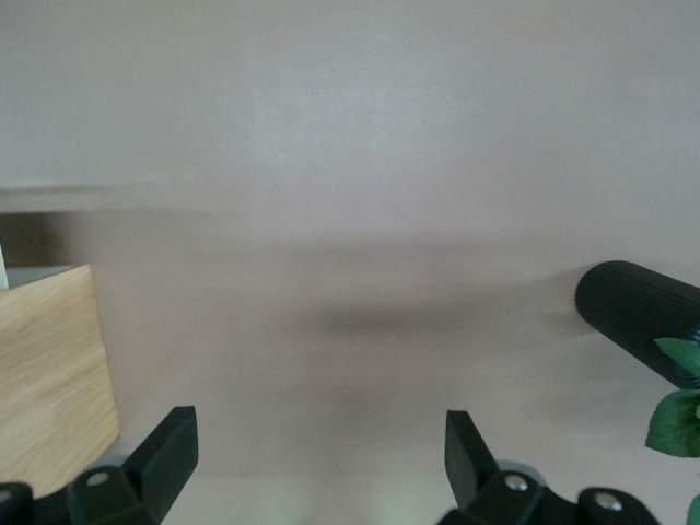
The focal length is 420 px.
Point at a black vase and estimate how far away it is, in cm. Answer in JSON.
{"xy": [636, 305], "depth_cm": 41.8}
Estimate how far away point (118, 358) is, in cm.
59.1
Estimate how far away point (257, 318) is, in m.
0.571
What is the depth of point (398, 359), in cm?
57.7
